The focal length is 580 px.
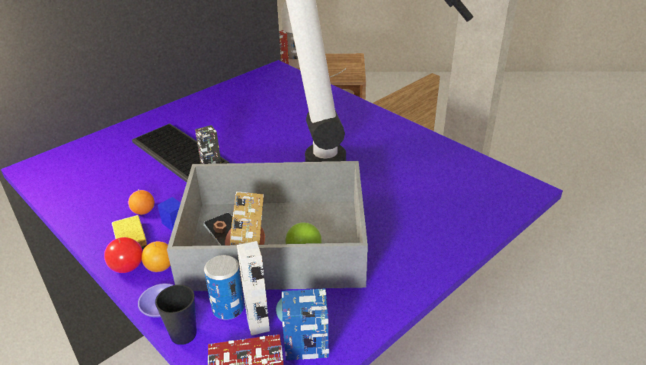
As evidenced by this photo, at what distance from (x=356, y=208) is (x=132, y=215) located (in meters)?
0.557

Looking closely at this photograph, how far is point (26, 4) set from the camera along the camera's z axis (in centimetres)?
147.1

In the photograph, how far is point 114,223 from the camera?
4.487 feet

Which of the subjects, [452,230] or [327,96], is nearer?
[452,230]

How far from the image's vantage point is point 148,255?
1237mm

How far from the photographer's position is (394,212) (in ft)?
4.681

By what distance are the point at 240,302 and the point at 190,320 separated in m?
0.112

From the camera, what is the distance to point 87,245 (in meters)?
1.348

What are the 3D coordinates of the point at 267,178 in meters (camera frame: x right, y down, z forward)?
(-0.135, -0.010, 1.414)

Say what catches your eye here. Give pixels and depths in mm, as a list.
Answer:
- sponge (130,230): 1349 mm
- keyboard (171,149): 1642 mm
- block (169,212): 1348 mm
- cup (182,319): 1065 mm

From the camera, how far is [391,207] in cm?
144.4

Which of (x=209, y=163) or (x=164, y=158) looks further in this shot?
(x=164, y=158)

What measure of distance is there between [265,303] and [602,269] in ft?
6.463

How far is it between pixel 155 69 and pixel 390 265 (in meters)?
1.011

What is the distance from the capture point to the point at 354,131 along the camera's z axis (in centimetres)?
173.9

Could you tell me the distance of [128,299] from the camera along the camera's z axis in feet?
3.968

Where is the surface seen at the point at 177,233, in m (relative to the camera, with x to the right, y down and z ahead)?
(-0.303, 0.106, 1.211)

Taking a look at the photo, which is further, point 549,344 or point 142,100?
point 549,344
